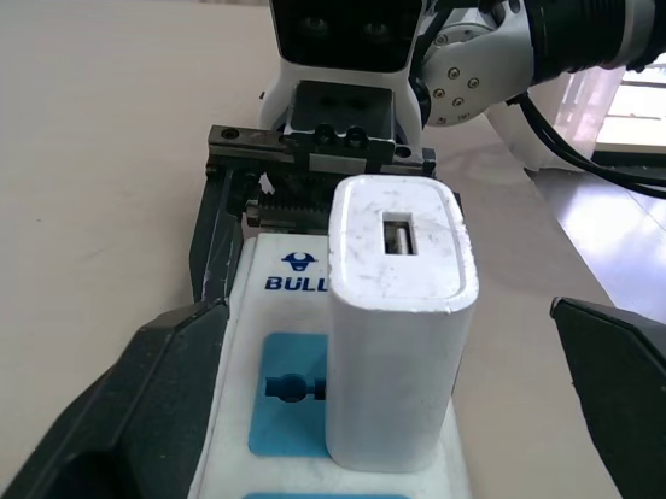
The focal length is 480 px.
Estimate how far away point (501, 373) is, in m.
0.159
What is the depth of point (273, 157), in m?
0.167
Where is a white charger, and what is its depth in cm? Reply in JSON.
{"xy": [401, 320], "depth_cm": 8.3}
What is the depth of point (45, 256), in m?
0.192
